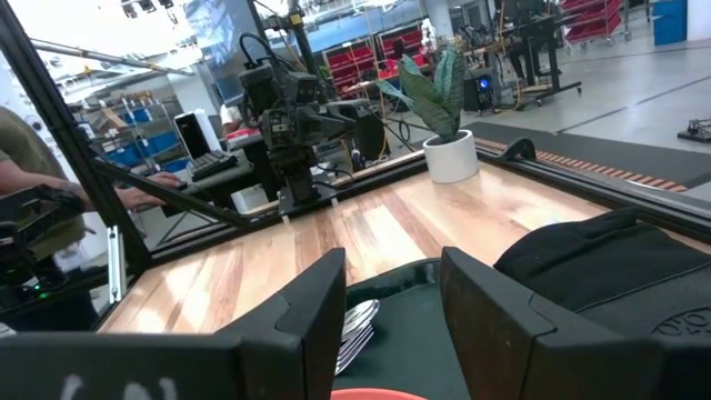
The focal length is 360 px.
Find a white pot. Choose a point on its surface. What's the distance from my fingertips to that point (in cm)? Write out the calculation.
Where the fingertips would meet: pixel (395, 264), depth ≈ 10.9 cm
White pot: pixel (452, 161), depth ≈ 66.5 cm
Forward = object depth - fingertip depth = 66.5 - 10.9 = 55.6 cm
Right of the fingertips ≈ 16.0 cm
Down from the fingertips ≈ -9.5 cm
Distance = √(forward² + right² + down²) = √(55.6² + 16.0² + (-9.5)²) = 58.6 cm
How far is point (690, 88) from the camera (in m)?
3.626
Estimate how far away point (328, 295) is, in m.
0.077
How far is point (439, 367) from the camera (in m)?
0.301
